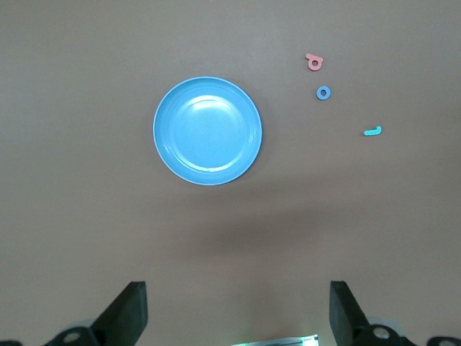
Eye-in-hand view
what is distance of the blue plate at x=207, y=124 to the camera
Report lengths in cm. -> 58 cm
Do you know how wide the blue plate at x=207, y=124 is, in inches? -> 8 in
